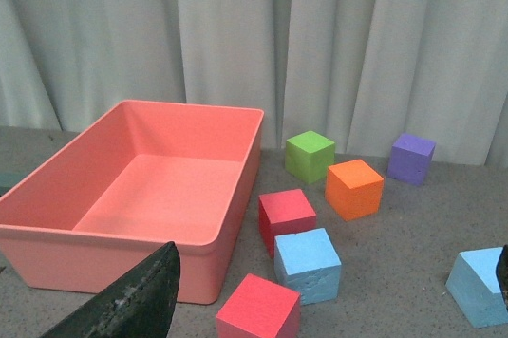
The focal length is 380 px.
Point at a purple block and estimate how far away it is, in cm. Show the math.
Pixel: (411, 154)
Edge pixels: (404, 180), (416, 137)
Apparent size = √((416 - 404)² + (180 - 137)²) = 45 px
True size ≈ 7.8 cm
Depth = focal length · true size / apparent size = 380 · 7.8 / 45 = 65.9 cm
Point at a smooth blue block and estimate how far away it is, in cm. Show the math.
Pixel: (306, 260)
Edge pixels: (301, 232), (314, 302)
Apparent size = √((314 - 301)² + (302 - 232)²) = 71 px
True size ≈ 8.0 cm
Depth = focal length · true size / apparent size = 380 · 8.0 / 71 = 42.8 cm
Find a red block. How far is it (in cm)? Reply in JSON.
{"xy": [259, 317], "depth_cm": 34.1}
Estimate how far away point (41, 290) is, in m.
0.426
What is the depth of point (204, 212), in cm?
55.4
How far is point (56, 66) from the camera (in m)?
0.697
